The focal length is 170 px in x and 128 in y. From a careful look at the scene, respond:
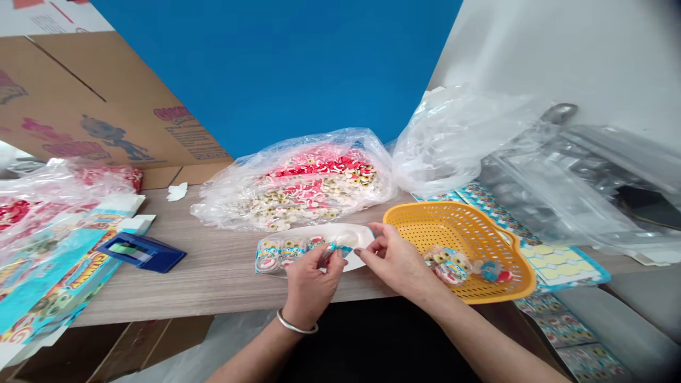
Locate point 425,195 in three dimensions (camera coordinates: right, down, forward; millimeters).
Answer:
(269, 16, 495)

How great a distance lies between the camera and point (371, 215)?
1.543ft

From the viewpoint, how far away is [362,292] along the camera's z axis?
34.6cm

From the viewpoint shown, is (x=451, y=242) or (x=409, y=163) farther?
(x=451, y=242)

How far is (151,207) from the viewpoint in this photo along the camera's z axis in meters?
0.54

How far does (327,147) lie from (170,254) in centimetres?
53.3

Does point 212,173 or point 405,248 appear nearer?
point 405,248

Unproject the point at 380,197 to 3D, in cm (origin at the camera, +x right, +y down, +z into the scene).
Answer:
(11.6, 2.2, 43.2)

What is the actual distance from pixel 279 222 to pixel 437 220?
421 millimetres

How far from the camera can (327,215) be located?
46.3 cm

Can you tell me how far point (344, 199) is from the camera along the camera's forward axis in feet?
1.63

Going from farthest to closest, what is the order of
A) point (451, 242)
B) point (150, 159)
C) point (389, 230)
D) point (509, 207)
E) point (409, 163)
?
1. point (150, 159)
2. point (509, 207)
3. point (451, 242)
4. point (409, 163)
5. point (389, 230)

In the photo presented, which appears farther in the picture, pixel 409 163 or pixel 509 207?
pixel 509 207

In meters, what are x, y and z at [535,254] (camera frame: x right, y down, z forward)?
(0.464, 0.197, 0.383)

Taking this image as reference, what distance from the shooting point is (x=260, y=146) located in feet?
1.59

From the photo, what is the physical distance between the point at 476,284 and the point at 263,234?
0.49m

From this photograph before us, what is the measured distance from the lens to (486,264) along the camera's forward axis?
337 millimetres

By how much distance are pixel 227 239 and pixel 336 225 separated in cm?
29.5

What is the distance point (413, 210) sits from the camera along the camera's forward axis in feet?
1.37

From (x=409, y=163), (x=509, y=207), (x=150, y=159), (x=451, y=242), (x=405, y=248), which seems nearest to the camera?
(x=405, y=248)

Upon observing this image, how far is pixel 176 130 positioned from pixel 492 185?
1.00m

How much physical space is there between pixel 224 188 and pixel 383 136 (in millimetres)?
504

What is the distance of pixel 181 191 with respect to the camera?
0.56 metres
